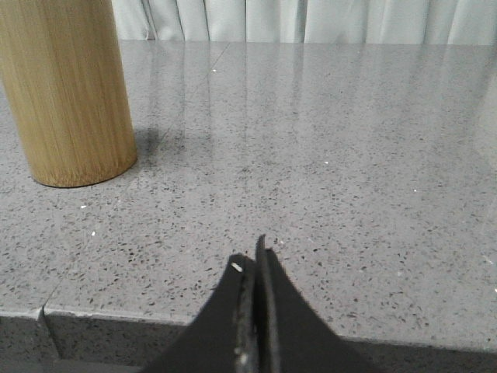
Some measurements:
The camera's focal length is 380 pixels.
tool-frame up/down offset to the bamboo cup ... Up: 5.0 cm.
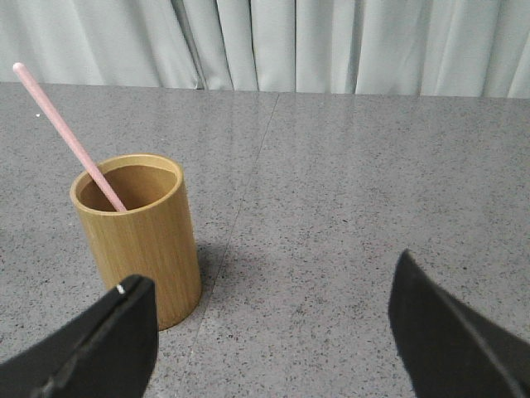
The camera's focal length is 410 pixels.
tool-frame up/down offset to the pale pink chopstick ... Up: 4.1 cm.
